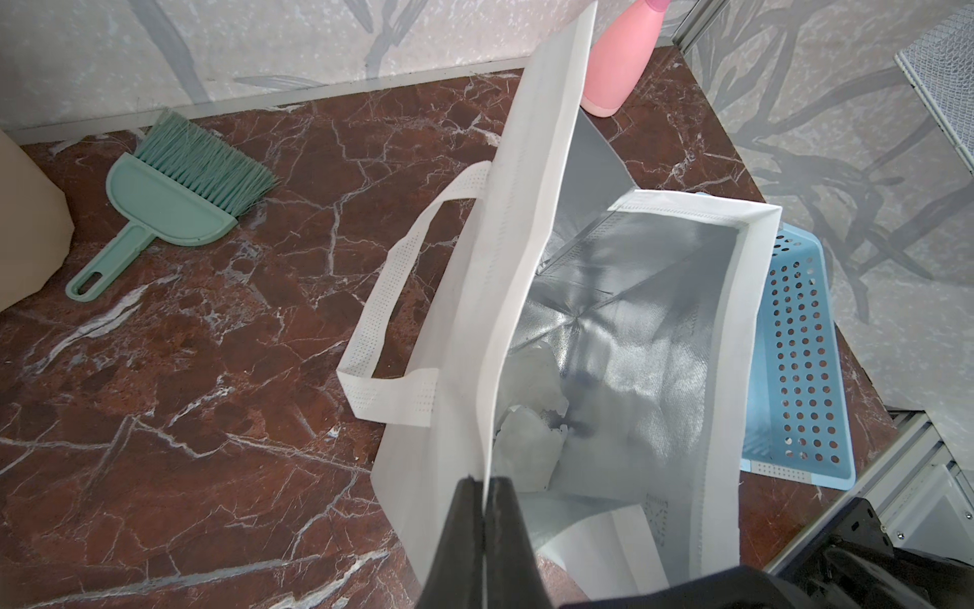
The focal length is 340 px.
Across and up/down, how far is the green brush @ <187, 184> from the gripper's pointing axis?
Move 30.7 cm left and 3.1 cm up.

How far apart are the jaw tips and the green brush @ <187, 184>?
Estimated at 43.3 cm.

